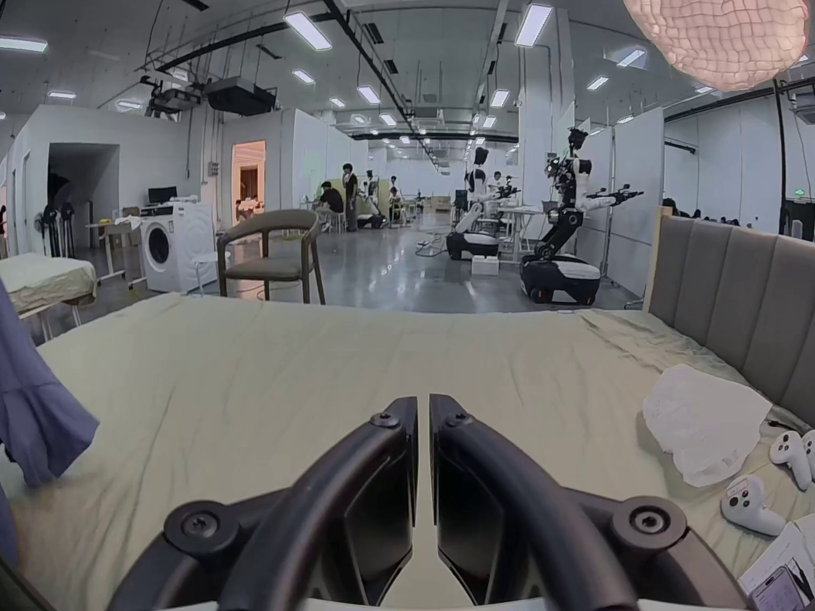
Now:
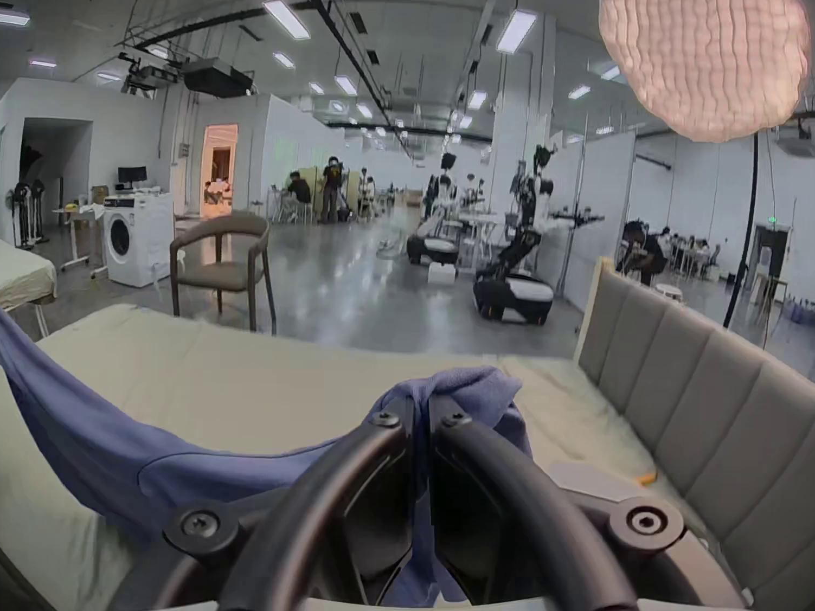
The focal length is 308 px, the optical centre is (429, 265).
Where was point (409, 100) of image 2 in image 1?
[430, 106]
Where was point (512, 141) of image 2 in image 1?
[538, 135]
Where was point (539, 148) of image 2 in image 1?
[573, 130]
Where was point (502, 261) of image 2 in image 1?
[548, 244]
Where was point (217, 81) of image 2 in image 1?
[240, 99]
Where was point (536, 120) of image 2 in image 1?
[560, 112]
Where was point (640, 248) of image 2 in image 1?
hidden
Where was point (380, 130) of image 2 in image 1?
[404, 138]
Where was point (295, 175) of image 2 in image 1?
[327, 186]
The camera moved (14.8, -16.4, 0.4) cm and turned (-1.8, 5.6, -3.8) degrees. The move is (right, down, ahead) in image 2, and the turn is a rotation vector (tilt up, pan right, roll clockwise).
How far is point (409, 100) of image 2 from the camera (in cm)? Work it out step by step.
Same point in image 1: (430, 106)
Lens distortion: too large to triangulate
Depth by eye ≈ 750.6 cm
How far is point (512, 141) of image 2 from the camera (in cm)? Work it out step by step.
Same point in image 1: (538, 135)
Lens distortion: too large to triangulate
Depth by eye ≈ 559.0 cm
